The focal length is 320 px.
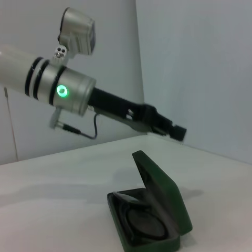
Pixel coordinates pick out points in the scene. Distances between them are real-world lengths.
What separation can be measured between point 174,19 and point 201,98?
0.203m

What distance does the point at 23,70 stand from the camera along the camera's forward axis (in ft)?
1.332

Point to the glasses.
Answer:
(144, 222)

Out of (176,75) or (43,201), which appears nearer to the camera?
(43,201)

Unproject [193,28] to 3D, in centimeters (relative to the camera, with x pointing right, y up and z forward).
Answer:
(15.1, 21.7, 71.4)

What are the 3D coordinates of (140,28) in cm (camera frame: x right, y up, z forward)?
(4.2, 27.7, 90.4)

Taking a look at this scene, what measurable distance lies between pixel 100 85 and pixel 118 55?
3.99 inches

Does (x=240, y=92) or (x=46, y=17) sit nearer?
(x=240, y=92)

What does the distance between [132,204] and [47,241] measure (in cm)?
12.7

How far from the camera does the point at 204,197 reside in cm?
53.2

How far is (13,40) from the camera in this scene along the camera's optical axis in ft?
2.537

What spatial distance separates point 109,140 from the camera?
0.961 m

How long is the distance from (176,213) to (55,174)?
0.376 m

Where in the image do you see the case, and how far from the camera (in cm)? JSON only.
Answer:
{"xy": [164, 191], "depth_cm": 39.5}

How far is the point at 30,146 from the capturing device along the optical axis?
0.847m

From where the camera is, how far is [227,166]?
0.667 meters

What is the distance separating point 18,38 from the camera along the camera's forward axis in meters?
0.777

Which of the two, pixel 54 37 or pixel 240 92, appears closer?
pixel 240 92

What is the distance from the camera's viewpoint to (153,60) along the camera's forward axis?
88.1cm
